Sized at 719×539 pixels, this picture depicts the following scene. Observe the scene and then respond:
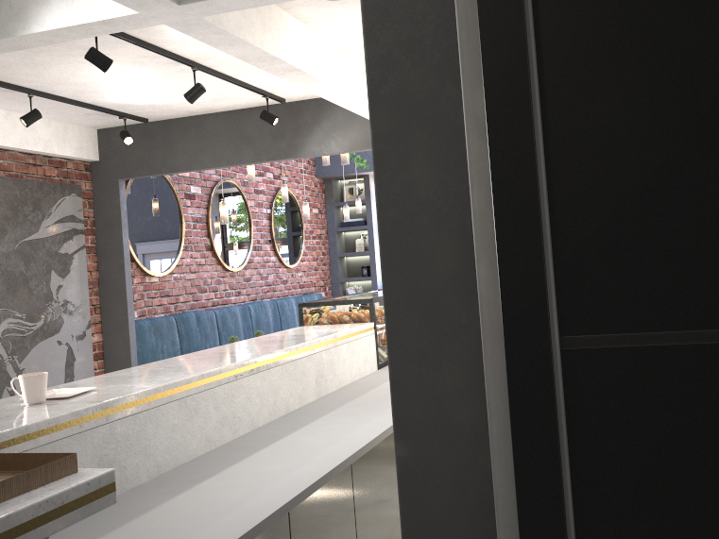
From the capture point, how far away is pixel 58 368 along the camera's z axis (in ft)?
24.1

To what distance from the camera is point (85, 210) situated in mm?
7916

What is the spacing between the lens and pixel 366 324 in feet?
16.9

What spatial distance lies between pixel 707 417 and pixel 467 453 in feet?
0.93

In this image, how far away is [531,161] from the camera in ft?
3.18

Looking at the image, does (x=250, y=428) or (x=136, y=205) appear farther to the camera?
(x=136, y=205)

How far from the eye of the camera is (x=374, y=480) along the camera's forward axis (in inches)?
137

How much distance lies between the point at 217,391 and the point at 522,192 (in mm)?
2521

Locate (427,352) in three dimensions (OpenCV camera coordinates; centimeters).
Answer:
(9, 10, 105)

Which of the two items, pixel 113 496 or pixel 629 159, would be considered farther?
pixel 113 496

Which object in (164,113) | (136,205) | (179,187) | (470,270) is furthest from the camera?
(179,187)

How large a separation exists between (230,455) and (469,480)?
2.21 m

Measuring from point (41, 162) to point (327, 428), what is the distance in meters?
4.95

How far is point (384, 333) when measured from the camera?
5459mm

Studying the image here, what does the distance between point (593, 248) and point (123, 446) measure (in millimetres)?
2104

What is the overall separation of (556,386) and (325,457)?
81.9 inches

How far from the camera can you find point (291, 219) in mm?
12523

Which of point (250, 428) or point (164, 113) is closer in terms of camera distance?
point (250, 428)

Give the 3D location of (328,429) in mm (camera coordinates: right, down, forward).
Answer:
(-128, 657, 3473)

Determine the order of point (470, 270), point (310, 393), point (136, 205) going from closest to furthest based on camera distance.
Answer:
point (470, 270) < point (310, 393) < point (136, 205)

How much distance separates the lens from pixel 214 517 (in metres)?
2.33

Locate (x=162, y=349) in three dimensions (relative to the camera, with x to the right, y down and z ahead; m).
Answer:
(-2.01, 0.82, 8.65)

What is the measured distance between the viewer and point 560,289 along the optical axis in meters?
0.98
